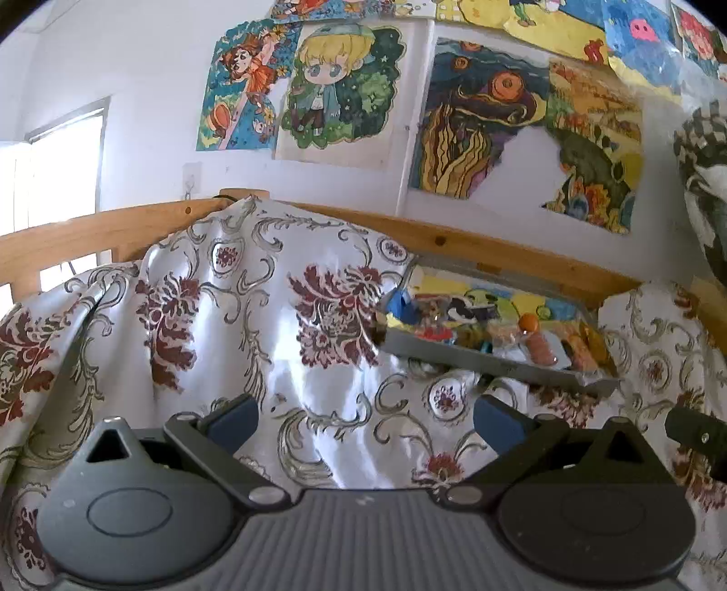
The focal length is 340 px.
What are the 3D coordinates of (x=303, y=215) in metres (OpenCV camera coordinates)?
(-0.104, -0.163, 0.529)

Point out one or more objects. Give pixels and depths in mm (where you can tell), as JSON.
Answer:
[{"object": "wooden rail", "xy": [100, 232], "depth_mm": 343}, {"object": "bright window", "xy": [55, 173]}]

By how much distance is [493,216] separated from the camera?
65.5cm

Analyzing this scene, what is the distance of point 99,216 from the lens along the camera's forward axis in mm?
333

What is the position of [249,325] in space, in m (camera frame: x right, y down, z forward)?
(-0.130, 0.011, 0.359)

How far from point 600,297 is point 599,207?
0.204 m

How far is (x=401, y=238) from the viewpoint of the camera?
0.640 meters

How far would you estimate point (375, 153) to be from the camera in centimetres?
65.6

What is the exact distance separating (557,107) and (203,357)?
2.597 ft

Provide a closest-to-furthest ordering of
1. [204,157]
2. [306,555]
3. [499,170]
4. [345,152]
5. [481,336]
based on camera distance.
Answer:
[306,555] < [481,336] < [499,170] < [345,152] < [204,157]

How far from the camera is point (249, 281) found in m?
0.401

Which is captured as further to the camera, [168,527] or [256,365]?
[256,365]

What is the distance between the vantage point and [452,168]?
63.7cm

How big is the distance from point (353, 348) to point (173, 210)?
1.296 feet

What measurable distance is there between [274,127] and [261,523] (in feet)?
2.639

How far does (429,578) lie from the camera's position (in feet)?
0.125

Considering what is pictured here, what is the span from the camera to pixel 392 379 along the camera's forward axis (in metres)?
0.430

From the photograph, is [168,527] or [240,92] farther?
[240,92]
